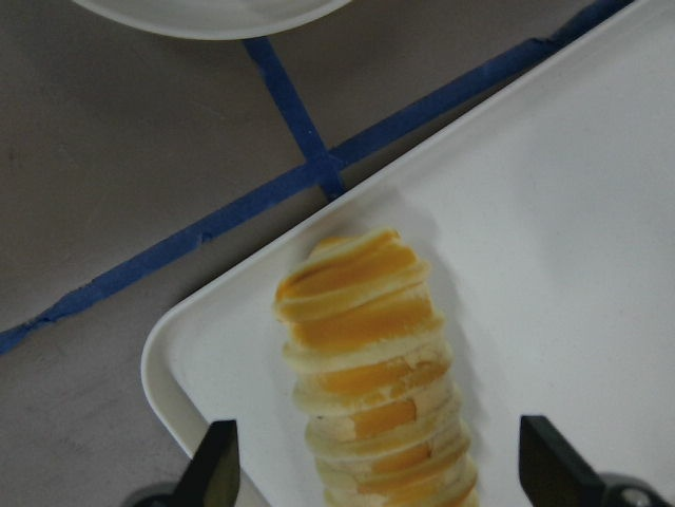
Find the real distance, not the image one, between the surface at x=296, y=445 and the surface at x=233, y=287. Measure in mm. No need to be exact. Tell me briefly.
Estimated: 80 millimetres.
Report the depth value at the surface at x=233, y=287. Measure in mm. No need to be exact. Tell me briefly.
Estimated at 214 millimetres.
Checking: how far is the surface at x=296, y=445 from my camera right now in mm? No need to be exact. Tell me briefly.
The surface at x=296, y=445 sits about 228 millimetres away.
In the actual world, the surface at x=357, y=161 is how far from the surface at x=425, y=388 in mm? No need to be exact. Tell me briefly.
Just about 98 millimetres.
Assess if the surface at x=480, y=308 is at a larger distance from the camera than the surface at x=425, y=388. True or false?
true
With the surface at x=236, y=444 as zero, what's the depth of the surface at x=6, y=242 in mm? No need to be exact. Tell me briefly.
65 millimetres behind.
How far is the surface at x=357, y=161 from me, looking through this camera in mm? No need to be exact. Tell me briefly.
Its depth is about 212 millimetres.
